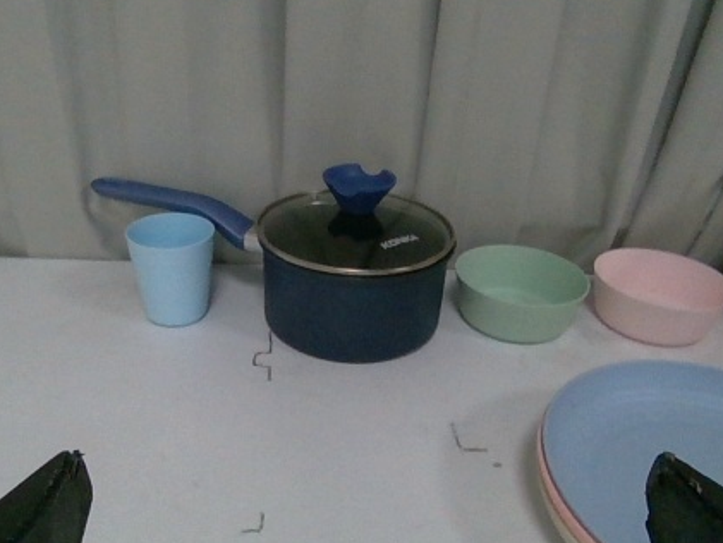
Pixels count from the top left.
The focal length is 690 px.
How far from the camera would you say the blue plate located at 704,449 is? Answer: Looks like 0.49 m.
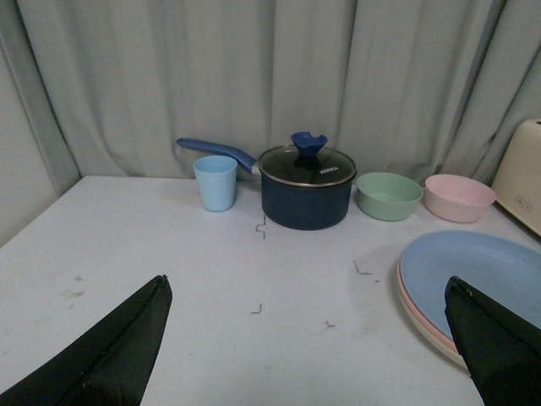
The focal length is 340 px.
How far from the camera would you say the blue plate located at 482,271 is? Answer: Looks like 0.47 m.
